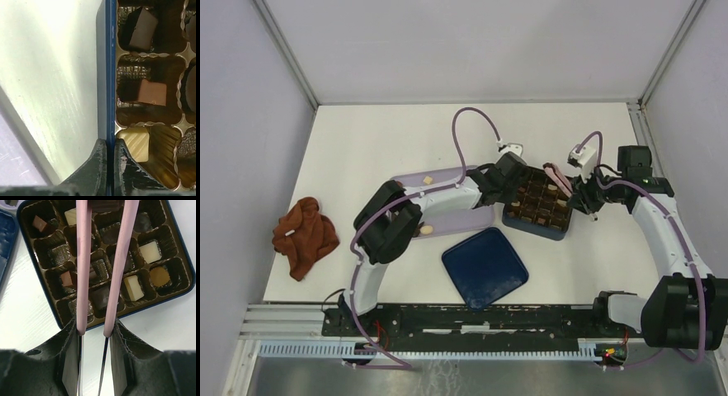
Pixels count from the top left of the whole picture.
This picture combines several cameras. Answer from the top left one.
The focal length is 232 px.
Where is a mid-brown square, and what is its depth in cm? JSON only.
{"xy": [151, 92], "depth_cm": 13.9}
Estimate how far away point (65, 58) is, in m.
0.171
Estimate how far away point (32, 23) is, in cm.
16.3
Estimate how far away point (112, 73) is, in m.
0.113
